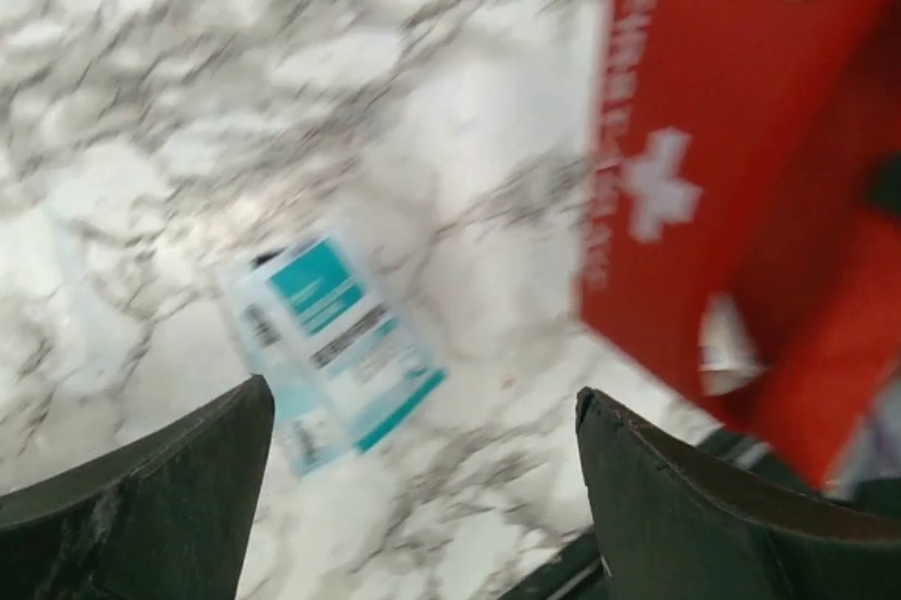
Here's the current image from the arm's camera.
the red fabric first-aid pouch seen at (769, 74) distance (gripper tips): 5 inches.
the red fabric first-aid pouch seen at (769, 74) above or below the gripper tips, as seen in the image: Above.
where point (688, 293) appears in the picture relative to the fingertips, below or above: Above.
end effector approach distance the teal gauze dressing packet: 3 inches.
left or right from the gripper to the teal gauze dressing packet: Left.
